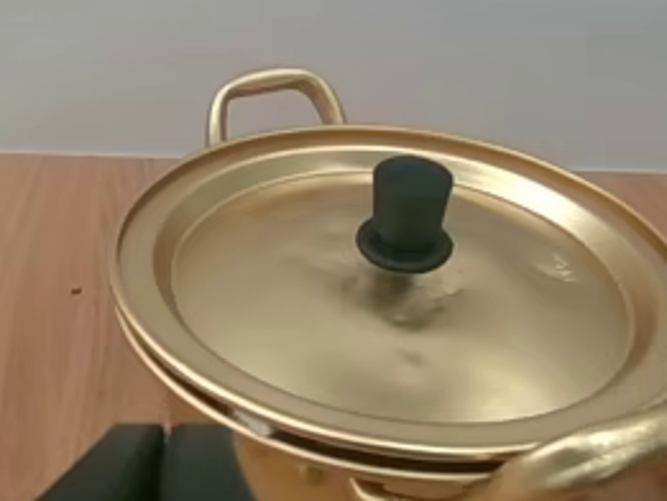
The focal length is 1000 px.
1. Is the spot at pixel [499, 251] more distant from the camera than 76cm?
No
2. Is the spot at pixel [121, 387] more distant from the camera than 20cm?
Yes
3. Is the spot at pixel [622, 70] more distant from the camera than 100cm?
No
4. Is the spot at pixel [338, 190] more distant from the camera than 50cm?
No
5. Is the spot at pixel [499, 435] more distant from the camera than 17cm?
Yes
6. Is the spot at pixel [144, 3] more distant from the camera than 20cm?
Yes
